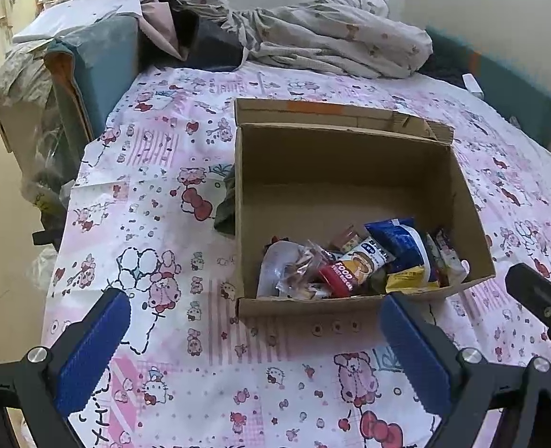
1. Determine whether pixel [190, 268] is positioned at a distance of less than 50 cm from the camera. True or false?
true
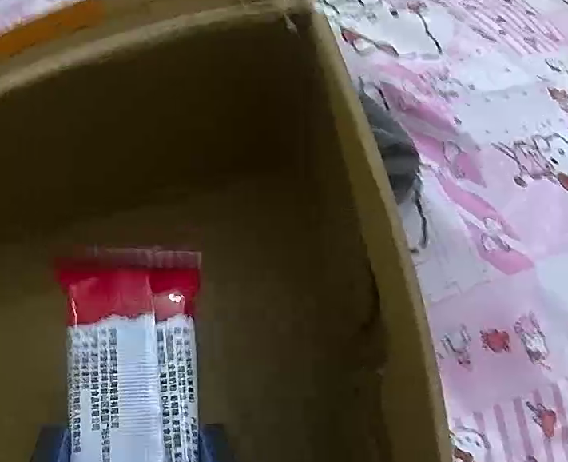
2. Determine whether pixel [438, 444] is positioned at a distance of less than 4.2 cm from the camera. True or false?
false
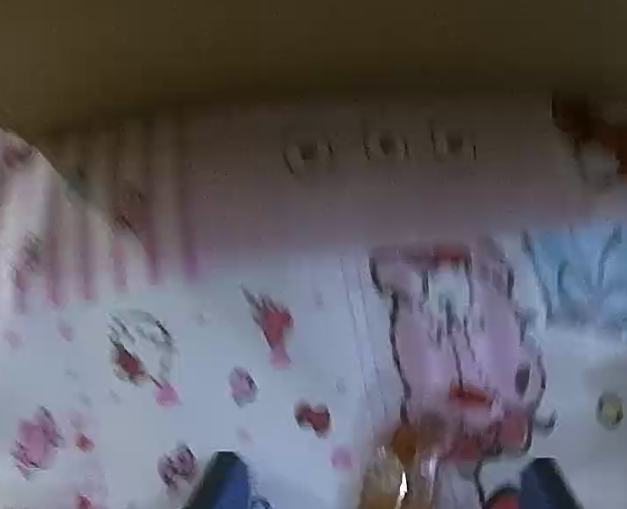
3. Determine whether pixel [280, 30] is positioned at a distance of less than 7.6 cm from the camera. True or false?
false
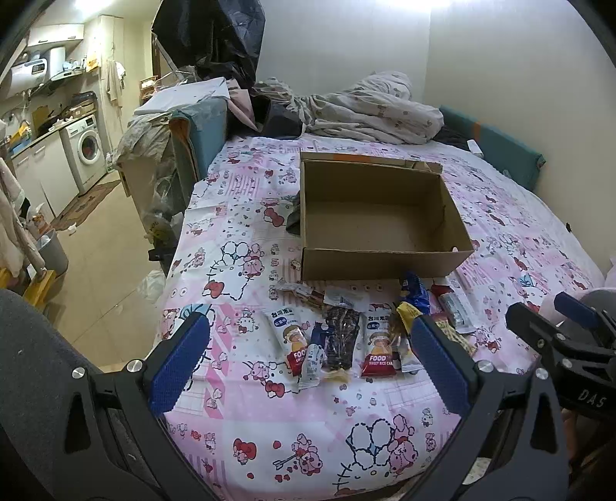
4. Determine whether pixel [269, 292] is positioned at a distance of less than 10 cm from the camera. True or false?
false
